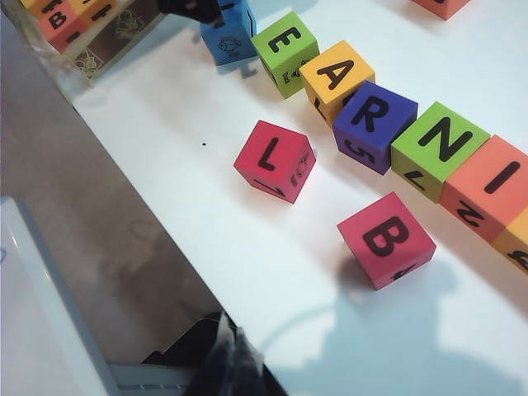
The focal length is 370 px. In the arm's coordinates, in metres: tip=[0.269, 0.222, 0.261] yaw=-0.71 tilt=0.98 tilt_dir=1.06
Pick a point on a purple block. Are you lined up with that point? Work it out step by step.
Purple block: pixel (376, 115)
Spot straight below the gripper: (341, 355)
Error right in the picture ≈ 0.045 m
Error up in the picture ≈ 0.182 m
Picture right, in the arm's axes = (cos(yaw), sin(yaw)) = (cos(-0.71), sin(-0.71)) = (0.758, -0.652)
Picture up, in the arm's axes = (-sin(yaw), cos(yaw)) = (0.652, 0.758)
Move = error right × picture right + error up × picture up = 0.045 × (0.758, -0.652) + 0.182 × (0.652, 0.758) = (0.153, 0.109) m
Target = tip + move = (0.269, 0.222) + (0.153, 0.109) = (0.422, 0.331) m
Length of the move = √(0.153² + 0.109²) = 0.188 m
Lined up (within 0.02 m)? 0.188 ≥ 0.02, so no
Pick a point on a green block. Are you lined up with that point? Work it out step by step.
Green block: pixel (433, 148)
Spot straight below the gripper: (341, 355)
Error right in the picture ≈ 0.084 m
Error up in the picture ≈ 0.146 m
Picture right, in the arm's axes = (cos(yaw), sin(yaw)) = (cos(-0.71), sin(-0.71)) = (0.758, -0.652)
Picture up, in the arm's axes = (-sin(yaw), cos(yaw)) = (0.652, 0.758)
Move = error right × picture right + error up × picture up = 0.084 × (0.758, -0.652) + 0.146 × (0.652, 0.758) = (0.159, 0.056) m
Target = tip + move = (0.269, 0.222) + (0.159, 0.056) = (0.428, 0.278) m
Length of the move = √(0.159² + 0.056²) = 0.169 m
Lined up (within 0.02 m)? 0.169 ≥ 0.02, so no
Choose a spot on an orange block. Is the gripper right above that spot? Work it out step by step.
Orange block: pixel (336, 73)
Spot straight below the gripper: (341, 355)
Error right in the picture ≈ 0.015 m
Error up in the picture ≈ 0.231 m
Picture right, in the arm's axes = (cos(yaw), sin(yaw)) = (cos(-0.71), sin(-0.71)) = (0.758, -0.652)
Picture up, in the arm's axes = (-sin(yaw), cos(yaw)) = (0.652, 0.758)
Move = error right × picture right + error up × picture up = 0.015 × (0.758, -0.652) + 0.231 × (0.652, 0.758) = (0.162, 0.165) m
Target = tip + move = (0.269, 0.222) + (0.162, 0.165) = (0.431, 0.387) m
Length of the move = √(0.162² + 0.165²) = 0.231 m
Lined up (within 0.02 m)? 0.231 ≥ 0.02, so no
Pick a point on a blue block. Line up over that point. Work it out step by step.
Blue block: pixel (228, 41)
Spot straight below the gripper: (341, 355)
Error right in the picture ≈ -0.102 m
Error up in the picture ≈ 0.317 m
Picture right, in the arm's axes = (cos(yaw), sin(yaw)) = (cos(-0.71), sin(-0.71)) = (0.758, -0.652)
Picture up, in the arm's axes = (-sin(yaw), cos(yaw)) = (0.652, 0.758)
Move = error right × picture right + error up × picture up = -0.102 × (0.758, -0.652) + 0.317 × (0.652, 0.758) = (0.129, 0.307) m
Target = tip + move = (0.269, 0.222) + (0.129, 0.307) = (0.398, 0.529) m
Length of the move = √(0.129² + 0.307²) = 0.333 m
Lined up before moving (within 0.02 m)? 0.333 ≥ 0.02, so no
